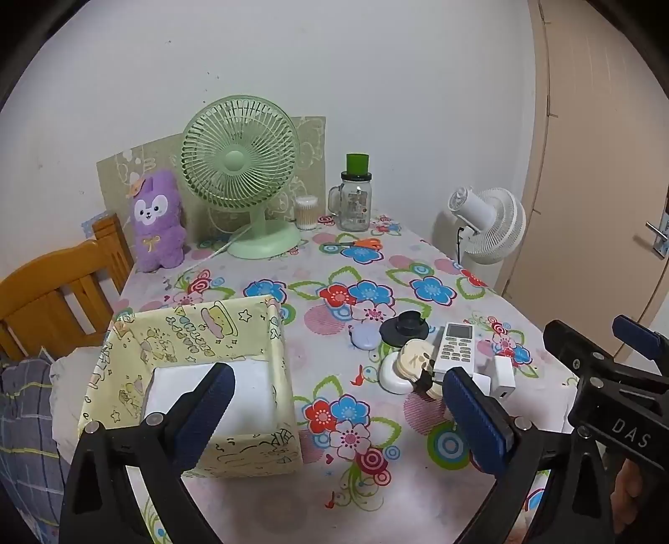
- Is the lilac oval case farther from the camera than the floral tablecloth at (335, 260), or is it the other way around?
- the floral tablecloth
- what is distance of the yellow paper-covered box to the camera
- 26.5 centimeters
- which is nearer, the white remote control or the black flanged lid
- the white remote control
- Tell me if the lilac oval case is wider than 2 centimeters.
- yes
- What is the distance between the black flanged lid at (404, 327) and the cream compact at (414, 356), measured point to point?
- 6.4 centimeters
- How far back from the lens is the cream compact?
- 27.4 centimeters
